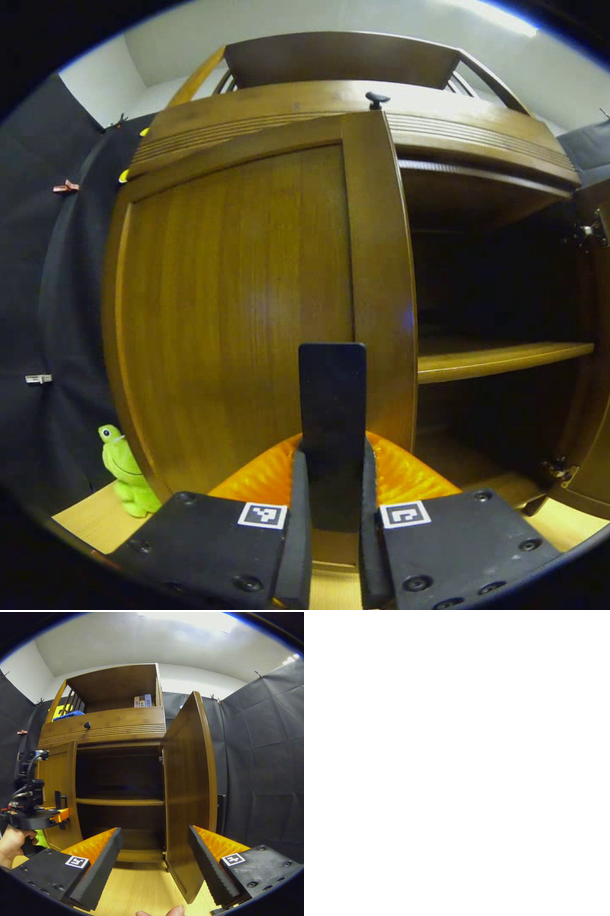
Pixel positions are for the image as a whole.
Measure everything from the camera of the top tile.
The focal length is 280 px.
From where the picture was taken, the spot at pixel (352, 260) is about 16 centimeters away.
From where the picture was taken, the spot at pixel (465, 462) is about 39 centimeters away.
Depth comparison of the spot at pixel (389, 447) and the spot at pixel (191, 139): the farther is the spot at pixel (191, 139).
